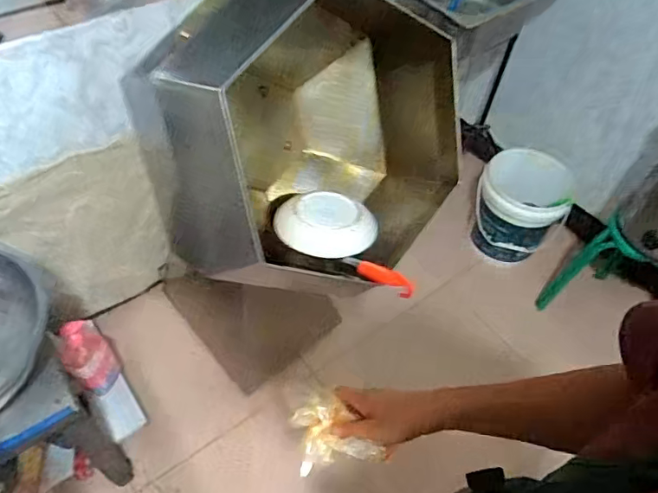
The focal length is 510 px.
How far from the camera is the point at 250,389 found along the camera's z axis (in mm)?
1601

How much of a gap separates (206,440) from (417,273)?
0.895m

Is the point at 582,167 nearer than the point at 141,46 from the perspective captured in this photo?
No

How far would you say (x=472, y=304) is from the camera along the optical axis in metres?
1.842

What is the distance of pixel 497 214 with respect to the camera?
168.0 cm

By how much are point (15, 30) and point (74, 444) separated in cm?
100.2

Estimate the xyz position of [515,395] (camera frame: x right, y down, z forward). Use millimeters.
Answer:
(206, 165, 562)

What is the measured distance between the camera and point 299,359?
1.677 meters

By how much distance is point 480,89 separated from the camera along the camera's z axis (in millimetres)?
1872

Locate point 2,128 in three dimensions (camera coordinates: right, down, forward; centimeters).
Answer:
(-72.0, -26.0, 112.4)

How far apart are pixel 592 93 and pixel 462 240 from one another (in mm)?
635

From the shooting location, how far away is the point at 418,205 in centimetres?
105.2

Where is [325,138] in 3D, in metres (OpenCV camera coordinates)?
(-0.008, -0.232, 1.098)

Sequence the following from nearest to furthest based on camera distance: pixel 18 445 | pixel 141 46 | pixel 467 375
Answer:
pixel 18 445 → pixel 141 46 → pixel 467 375

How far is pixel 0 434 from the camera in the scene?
3.197 feet

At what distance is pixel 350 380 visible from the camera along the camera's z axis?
171.9 cm

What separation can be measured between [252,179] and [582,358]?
4.603 feet

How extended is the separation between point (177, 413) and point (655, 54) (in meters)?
1.747

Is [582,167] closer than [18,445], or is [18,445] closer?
[18,445]

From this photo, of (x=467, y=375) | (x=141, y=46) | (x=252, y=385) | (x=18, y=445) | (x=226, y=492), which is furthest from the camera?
(x=467, y=375)

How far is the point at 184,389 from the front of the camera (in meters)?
1.525

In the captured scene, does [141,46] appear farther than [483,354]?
No

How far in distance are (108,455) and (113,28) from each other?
1056 millimetres
